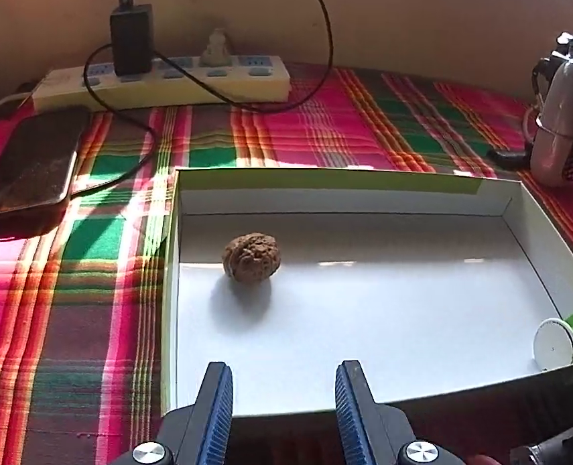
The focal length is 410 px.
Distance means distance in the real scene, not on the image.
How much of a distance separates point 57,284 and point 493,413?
0.242 meters

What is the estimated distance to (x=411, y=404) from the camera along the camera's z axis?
0.478 feet

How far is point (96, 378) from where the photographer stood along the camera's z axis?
16.7cm

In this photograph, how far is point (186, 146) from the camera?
0.319 meters

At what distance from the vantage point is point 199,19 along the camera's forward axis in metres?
0.433

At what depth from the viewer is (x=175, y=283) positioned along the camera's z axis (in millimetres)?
200

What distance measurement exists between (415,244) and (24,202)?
25.7 centimetres

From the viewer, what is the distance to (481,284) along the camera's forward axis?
238mm

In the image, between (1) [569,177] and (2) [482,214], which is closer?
(2) [482,214]

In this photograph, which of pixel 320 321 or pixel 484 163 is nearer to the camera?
pixel 320 321

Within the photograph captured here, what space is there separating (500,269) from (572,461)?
0.141 meters

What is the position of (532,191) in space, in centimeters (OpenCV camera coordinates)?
(22.9, -4.2, 33.7)

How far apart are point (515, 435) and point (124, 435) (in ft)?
0.610

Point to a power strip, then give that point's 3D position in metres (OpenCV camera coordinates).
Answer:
(162, 80), at (-0.116, -0.145, 0.360)

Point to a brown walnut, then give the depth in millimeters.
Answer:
(250, 256), 202 millimeters

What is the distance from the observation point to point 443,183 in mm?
261

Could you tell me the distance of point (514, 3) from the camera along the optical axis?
0.445 m

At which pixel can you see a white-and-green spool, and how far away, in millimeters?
[565, 342], 175 millimeters

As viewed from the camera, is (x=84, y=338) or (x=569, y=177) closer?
(x=84, y=338)

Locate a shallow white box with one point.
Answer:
[175, 282]

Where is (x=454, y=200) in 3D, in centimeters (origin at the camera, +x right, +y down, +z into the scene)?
(11.7, -2.4, 27.2)

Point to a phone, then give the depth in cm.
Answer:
[31, 167], 26.3 cm
